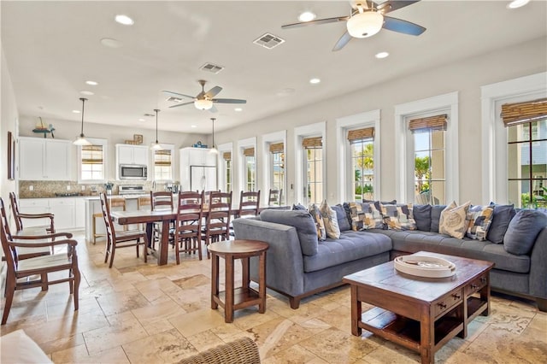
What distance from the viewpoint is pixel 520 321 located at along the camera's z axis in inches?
105

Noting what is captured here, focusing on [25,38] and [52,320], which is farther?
[25,38]

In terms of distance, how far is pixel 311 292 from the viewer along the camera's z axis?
3.11 metres

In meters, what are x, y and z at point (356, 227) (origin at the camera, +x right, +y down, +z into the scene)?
(1.14, 0.63, 4.34)

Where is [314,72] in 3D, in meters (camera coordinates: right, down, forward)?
(0.58, -1.58, 4.55)

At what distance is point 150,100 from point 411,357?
18.5 feet

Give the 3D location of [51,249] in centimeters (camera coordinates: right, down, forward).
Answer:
(-302, 92, 431)

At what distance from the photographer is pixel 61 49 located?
3660mm

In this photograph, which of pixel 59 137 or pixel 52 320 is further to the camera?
pixel 59 137

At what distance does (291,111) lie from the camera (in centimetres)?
686

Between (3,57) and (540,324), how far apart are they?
6155 mm

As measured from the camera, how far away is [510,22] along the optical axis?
126 inches

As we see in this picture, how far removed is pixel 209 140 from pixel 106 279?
21.7ft

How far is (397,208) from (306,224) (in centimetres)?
191

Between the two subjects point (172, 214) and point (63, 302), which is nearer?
point (63, 302)

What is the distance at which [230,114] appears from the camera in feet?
23.5

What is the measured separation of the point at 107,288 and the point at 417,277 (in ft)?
10.4

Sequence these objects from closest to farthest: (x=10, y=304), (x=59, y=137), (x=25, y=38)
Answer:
(x=10, y=304) < (x=25, y=38) < (x=59, y=137)

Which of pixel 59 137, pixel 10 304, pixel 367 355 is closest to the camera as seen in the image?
pixel 367 355

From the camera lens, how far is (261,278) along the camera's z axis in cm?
285

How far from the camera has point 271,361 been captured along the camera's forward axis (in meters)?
2.11

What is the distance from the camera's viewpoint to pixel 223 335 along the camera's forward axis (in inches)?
96.8

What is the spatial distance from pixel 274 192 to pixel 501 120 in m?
3.97
